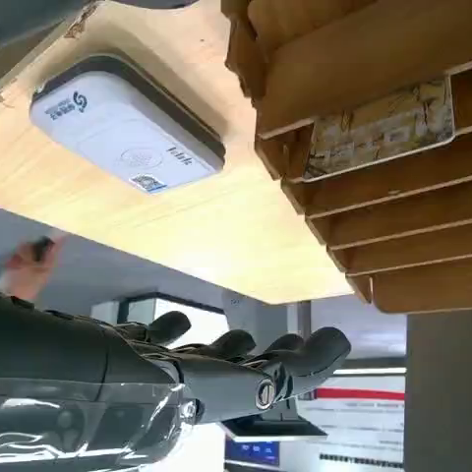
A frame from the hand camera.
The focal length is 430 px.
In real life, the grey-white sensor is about 12.6 cm long.
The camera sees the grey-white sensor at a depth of 28.1 cm.
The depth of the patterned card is 15.6 cm.
